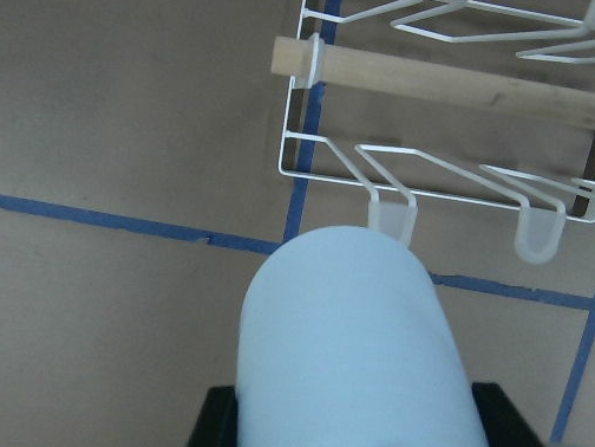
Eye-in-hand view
Need depth of point (511,211) from the camera. [centimetres] Number only.
39.2
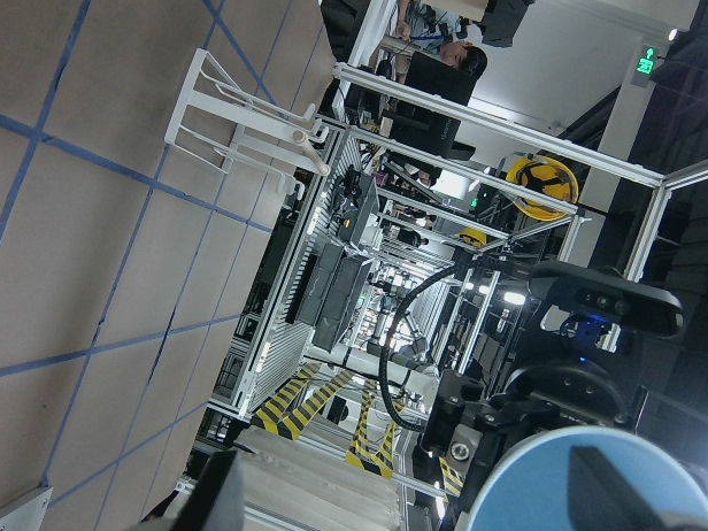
Need depth of point (130,512) from the camera. [centimetres] Number only.
112.9
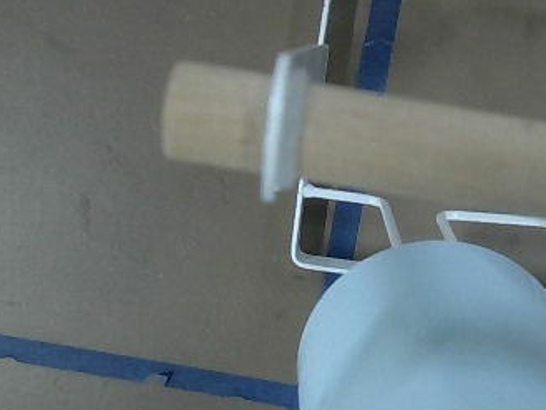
Need depth of point (409,161) from the camera. [centimetres] Number only.
10.0
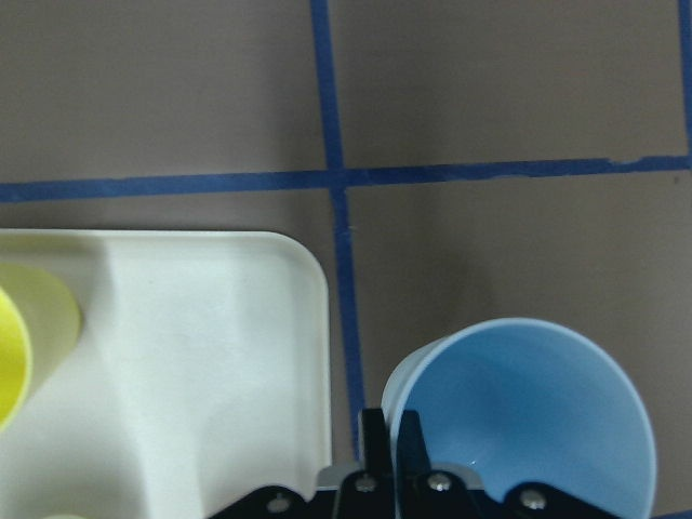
Need depth of point (168,21) from the camera. [centimetres] Number only.
26.7
